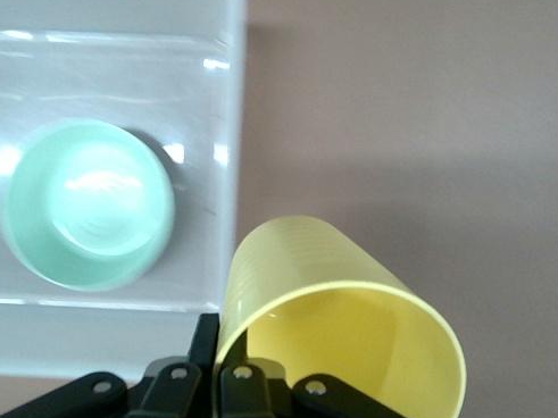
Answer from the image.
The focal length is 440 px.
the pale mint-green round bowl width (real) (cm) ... 13
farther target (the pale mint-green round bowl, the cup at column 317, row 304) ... pale mint-green round bowl
